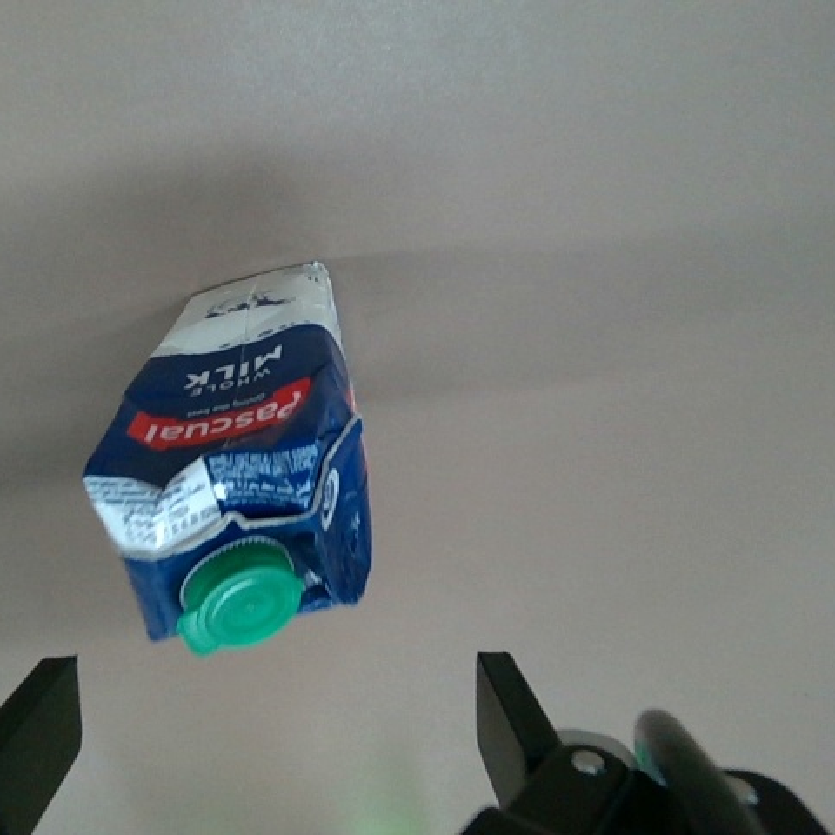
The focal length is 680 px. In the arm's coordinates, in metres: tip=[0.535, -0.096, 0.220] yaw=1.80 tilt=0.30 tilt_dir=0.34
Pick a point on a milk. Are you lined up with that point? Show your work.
Milk: pixel (240, 505)
Where the gripper would land: (279, 599)
Error right in the image ≈ -0.009 m
Error up in the image ≈ 0.027 m
Image right, in the arm's axes = (cos(yaw), sin(yaw)) = (cos(1.80), sin(1.80)) = (-0.227, 0.974)
Image up, in the arm's axes = (-sin(yaw), cos(yaw)) = (-0.974, -0.227)
Move = error right · image right + error up · image up = -0.009 · (-0.227, 0.974) + 0.027 · (-0.974, -0.227) = (-0.024, -0.015) m
New position = tip + move = (0.535, -0.096) + (-0.024, -0.015) = (0.511, -0.111) m
Distance to move = √((-0.024)² + (-0.015)²) = 0.028 m
Lined up (within 0.02 m)? 0.028 ≥ 0.02, so no
